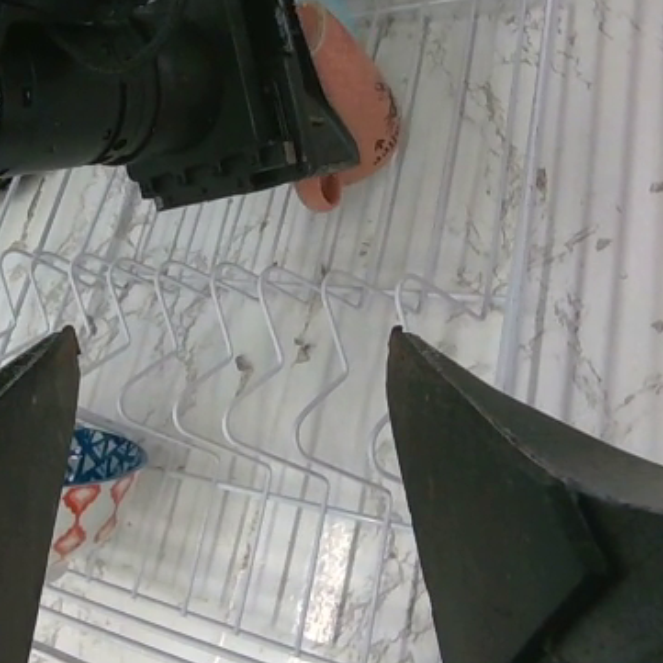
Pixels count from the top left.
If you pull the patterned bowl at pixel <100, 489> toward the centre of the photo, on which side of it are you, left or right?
right
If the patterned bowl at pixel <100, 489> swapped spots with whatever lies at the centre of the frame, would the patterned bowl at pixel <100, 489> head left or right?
right
